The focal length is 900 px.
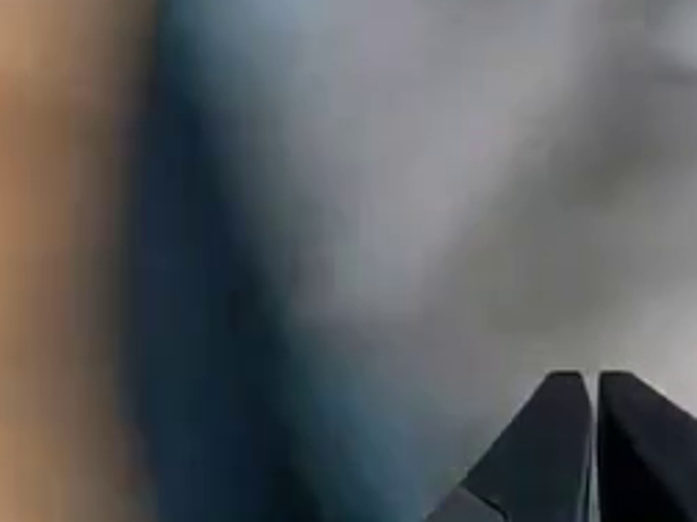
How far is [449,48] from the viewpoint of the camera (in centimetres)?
24.1

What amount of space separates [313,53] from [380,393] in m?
0.094

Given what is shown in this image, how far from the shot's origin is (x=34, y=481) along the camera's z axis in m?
0.212

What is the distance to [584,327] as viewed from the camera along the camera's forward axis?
21.1cm

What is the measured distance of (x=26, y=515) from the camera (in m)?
0.210

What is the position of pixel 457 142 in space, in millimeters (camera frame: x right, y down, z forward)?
(29, -31, 233)

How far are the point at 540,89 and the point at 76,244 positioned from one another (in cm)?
12.3

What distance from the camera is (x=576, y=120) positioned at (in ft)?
0.754

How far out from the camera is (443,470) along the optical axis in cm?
20.4

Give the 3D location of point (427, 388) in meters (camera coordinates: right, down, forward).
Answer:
(0.019, 0.030, 0.212)

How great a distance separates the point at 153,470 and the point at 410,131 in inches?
4.07

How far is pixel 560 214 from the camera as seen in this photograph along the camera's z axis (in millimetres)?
222

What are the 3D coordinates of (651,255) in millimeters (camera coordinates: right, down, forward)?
(76, -1, 215)

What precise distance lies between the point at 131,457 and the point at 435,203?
93 millimetres

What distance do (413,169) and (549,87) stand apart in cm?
4.3

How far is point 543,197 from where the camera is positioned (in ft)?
0.735

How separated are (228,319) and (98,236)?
0.038 m

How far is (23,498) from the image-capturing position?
0.211 metres
